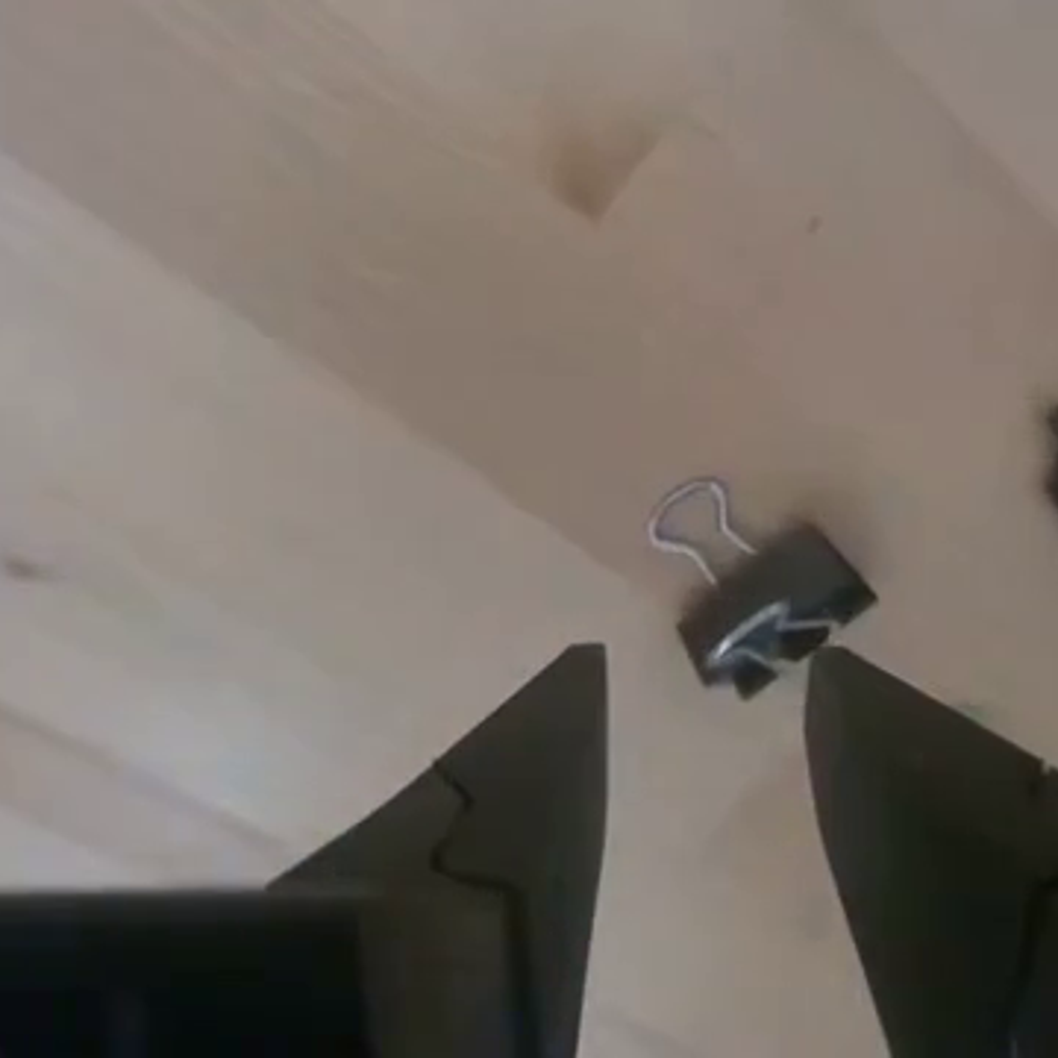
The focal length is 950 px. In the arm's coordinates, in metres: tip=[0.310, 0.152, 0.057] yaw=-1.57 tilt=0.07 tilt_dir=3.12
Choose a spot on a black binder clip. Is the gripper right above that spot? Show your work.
Black binder clip: at (789, 592)
Spot straight below the gripper: (698, 478)
Offset right in the picture: about 0.017 m
Offset up in the picture: about -0.021 m
Picture right, in the arm's axes = (cos(yaw), sin(yaw)) = (cos(-1.57), sin(-1.57)) = (0.001, -1.000)
Picture up, in the arm's axes = (-sin(yaw), cos(yaw)) = (1.000, 0.001)
Move = offset right * picture right + offset up * picture up = 0.017 * (0.001, -1.000) + (-0.021) * (1.000, 0.001) = (-0.021, -0.017) m
Target = tip + move = (0.310, 0.152) + (-0.021, -0.017) = (0.289, 0.135) m
Distance to move = sqrt((-0.021)^2 + (-0.017)^2) = 0.027 m
Lined up (within 0.02 m)? 0.027 >= 0.02, so no
